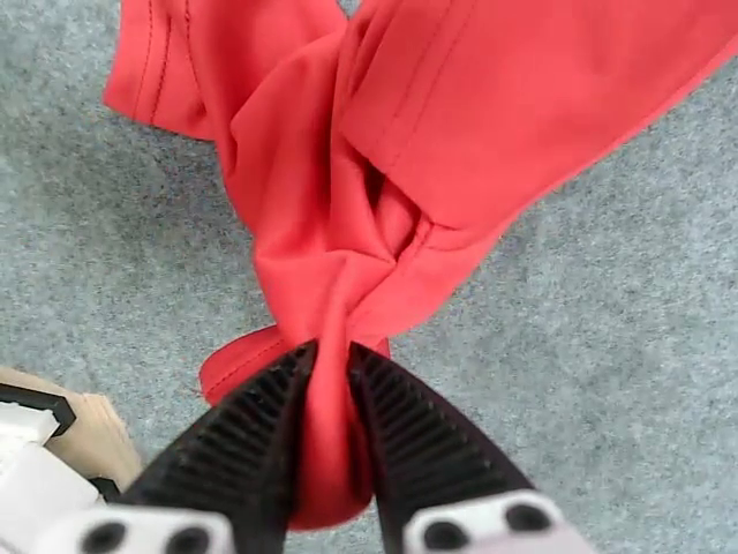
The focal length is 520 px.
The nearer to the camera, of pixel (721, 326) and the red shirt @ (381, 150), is the red shirt @ (381, 150).
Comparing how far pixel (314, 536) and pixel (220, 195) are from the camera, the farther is pixel (314, 536).
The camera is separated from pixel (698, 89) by 20.0 cm.
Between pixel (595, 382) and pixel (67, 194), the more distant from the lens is pixel (595, 382).
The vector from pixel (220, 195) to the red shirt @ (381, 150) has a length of 9.6 cm.
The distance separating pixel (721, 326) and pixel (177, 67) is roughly 25.8 cm.
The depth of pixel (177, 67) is 17.9 cm.
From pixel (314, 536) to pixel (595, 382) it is 17.5 cm.
